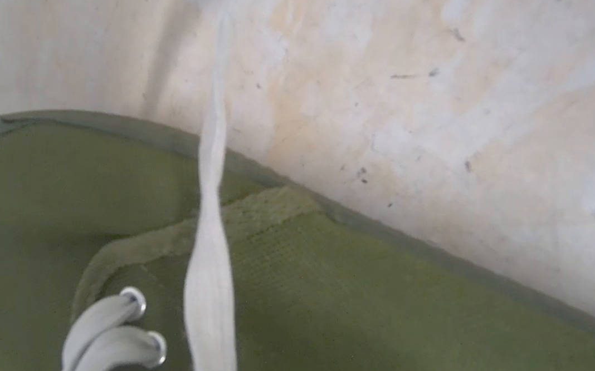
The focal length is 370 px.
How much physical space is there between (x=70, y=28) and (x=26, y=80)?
2.7 cm

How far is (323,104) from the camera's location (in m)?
0.108

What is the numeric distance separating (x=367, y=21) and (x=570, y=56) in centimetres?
4.2

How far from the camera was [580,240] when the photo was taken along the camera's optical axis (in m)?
0.105

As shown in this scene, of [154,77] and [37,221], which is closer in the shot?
[37,221]

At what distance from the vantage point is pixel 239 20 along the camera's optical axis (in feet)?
0.351

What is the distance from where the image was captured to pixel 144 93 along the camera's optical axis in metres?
0.116

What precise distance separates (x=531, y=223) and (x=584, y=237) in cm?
1.1

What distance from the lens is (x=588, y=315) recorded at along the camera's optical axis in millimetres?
107

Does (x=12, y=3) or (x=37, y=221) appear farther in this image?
(x=12, y=3)

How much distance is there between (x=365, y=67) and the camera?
4.13 inches

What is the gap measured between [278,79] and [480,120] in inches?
1.98

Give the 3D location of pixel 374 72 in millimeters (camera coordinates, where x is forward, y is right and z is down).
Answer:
(105, 18, -26)

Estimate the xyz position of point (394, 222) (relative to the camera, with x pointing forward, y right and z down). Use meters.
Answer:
(0.112, 0.026, 0.010)

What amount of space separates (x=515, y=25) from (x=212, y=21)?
0.072 meters

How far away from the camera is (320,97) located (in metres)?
0.108

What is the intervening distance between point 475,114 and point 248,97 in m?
0.057

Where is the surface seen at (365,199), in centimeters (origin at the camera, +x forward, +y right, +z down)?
(11.2, 1.8, 0.5)

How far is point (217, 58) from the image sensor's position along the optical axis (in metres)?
0.107

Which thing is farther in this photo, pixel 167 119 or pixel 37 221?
pixel 167 119

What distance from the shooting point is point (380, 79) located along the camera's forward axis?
0.344 ft
